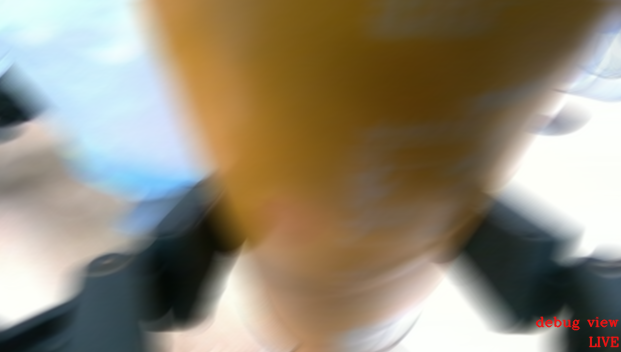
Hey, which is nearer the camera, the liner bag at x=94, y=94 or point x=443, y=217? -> Point x=443, y=217
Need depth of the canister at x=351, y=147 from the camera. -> 45 millimeters
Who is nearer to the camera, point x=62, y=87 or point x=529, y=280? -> Point x=529, y=280
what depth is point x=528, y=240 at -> 69 millimeters
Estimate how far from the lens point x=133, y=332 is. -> 49 millimeters
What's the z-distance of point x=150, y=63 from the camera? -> 146 millimeters
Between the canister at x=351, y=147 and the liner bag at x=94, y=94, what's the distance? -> 169 millimeters
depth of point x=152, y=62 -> 146 millimeters
